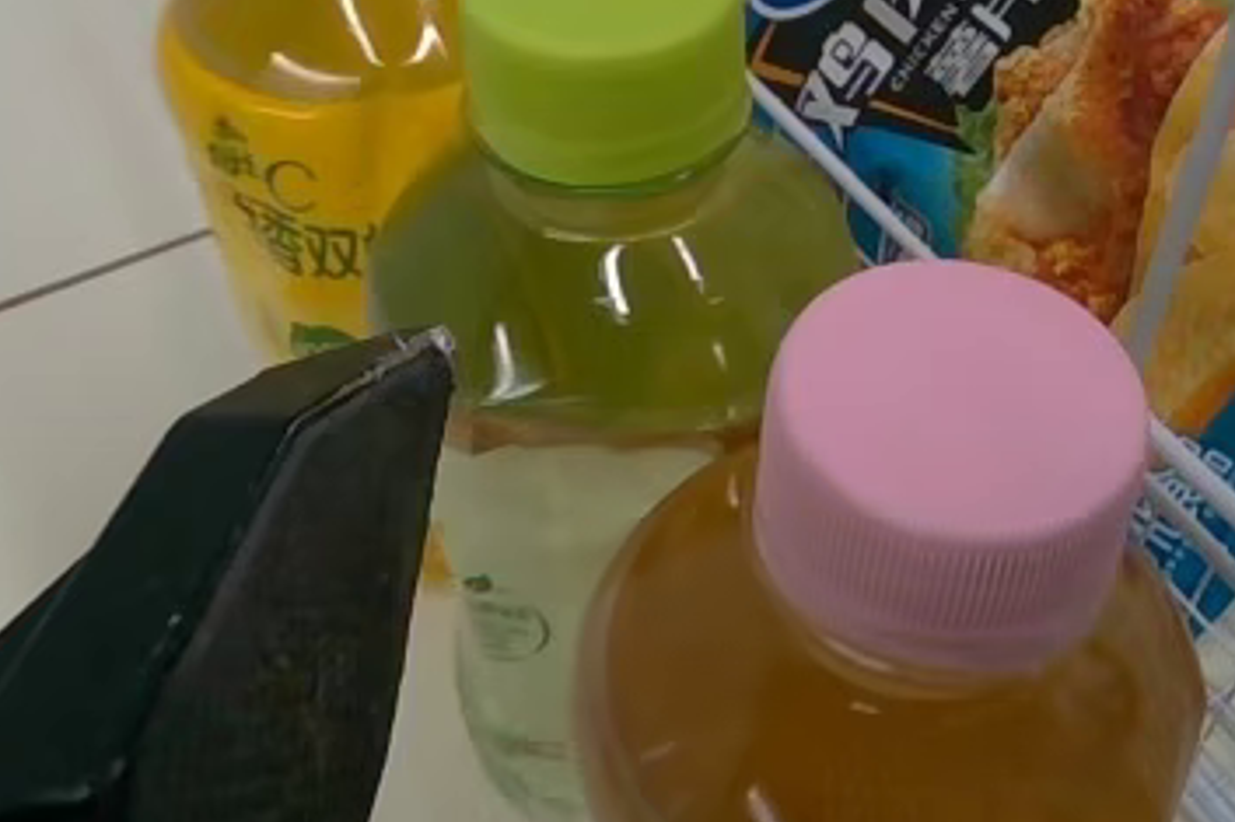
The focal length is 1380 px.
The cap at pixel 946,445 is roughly 2.7cm across.
